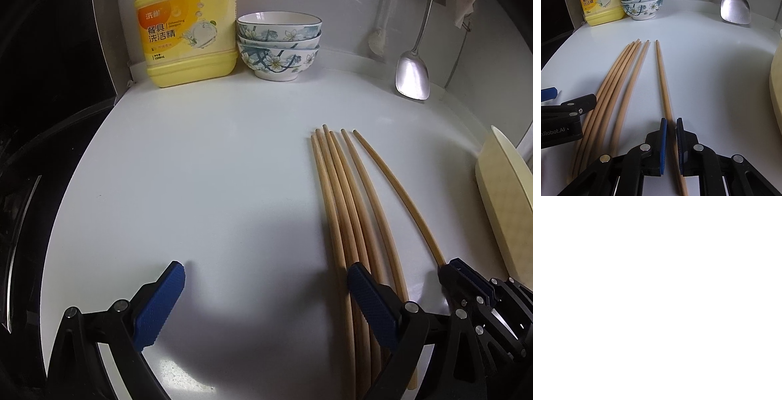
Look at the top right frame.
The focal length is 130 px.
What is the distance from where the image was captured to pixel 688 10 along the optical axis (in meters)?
0.33

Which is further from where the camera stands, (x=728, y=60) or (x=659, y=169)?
(x=728, y=60)

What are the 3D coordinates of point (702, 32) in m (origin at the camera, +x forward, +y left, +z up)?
(0.243, -0.088, 0.144)

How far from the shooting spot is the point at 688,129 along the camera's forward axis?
126mm

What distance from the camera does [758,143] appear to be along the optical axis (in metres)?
0.11

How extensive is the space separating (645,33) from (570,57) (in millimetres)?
187

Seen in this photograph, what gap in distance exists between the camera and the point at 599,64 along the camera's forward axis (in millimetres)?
200

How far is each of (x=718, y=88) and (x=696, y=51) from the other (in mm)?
83

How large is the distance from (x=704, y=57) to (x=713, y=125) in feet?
0.38

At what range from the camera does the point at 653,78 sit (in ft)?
0.56

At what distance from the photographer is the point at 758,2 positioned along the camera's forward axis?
245 millimetres

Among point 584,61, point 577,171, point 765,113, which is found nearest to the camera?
point 577,171

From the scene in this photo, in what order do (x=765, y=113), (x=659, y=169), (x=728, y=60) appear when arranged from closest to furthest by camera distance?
1. (x=659, y=169)
2. (x=765, y=113)
3. (x=728, y=60)

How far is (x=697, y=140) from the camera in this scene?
0.286ft

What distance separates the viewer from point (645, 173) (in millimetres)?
66

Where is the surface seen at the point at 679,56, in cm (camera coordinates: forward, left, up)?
(19.5, -2.8, 6.7)

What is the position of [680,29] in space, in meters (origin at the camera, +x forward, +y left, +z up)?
(0.251, -0.039, 0.150)

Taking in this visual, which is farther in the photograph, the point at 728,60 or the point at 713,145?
the point at 728,60

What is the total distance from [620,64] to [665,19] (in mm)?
205

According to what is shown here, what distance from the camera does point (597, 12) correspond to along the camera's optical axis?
0.28 meters

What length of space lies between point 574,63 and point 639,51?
0.15 m

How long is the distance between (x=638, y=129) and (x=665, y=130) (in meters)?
0.04
